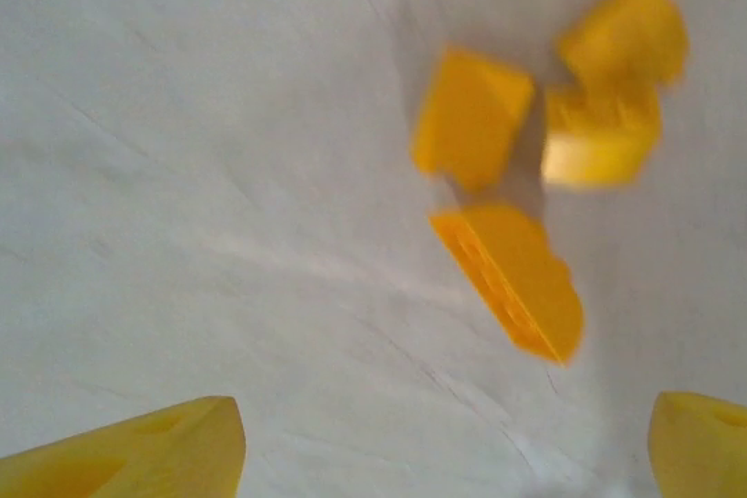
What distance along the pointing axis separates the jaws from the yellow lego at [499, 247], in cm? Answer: 8.5 cm
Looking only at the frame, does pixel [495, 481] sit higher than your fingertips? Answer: no
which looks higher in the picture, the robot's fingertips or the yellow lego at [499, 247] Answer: the yellow lego at [499, 247]
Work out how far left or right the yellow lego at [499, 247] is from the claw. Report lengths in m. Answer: right 0.019 m
